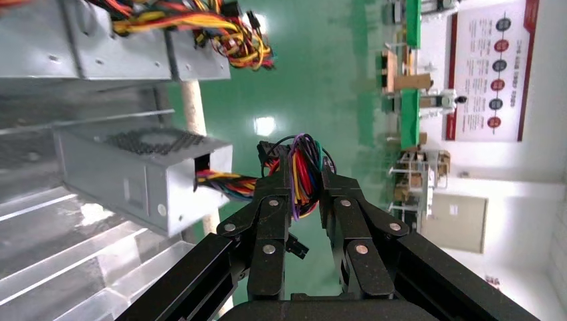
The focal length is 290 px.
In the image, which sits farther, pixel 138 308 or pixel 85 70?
pixel 85 70

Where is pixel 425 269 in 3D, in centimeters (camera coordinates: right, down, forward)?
(4.1, 3.1, 8.5)

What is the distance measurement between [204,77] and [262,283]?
12.27 inches

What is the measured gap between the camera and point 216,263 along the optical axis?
0.09 m

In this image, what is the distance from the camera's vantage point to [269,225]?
0.325ft

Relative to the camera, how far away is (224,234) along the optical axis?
0.10 m

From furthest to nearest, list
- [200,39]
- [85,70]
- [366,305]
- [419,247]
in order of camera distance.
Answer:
[200,39] > [85,70] > [419,247] > [366,305]

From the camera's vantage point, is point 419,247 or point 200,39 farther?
point 200,39

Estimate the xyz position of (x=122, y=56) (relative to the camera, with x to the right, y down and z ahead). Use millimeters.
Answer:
(-147, -97, 261)

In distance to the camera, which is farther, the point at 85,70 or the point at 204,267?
the point at 85,70

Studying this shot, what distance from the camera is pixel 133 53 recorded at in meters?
0.27

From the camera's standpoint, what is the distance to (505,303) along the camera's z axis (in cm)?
7.0

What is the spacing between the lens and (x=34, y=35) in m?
0.21

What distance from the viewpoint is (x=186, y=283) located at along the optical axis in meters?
0.08

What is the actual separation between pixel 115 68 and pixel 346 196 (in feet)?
0.80

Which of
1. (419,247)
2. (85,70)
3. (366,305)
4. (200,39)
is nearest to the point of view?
(366,305)

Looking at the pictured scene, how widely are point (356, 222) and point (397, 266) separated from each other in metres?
0.02

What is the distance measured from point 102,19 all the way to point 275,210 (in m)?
0.25

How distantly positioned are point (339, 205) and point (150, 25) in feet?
0.77

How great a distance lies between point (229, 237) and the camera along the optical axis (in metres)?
0.10

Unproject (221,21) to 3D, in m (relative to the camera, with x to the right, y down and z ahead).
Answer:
(-0.058, -0.131, 0.265)

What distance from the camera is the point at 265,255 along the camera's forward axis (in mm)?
85

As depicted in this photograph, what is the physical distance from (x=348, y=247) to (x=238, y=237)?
1.42 inches
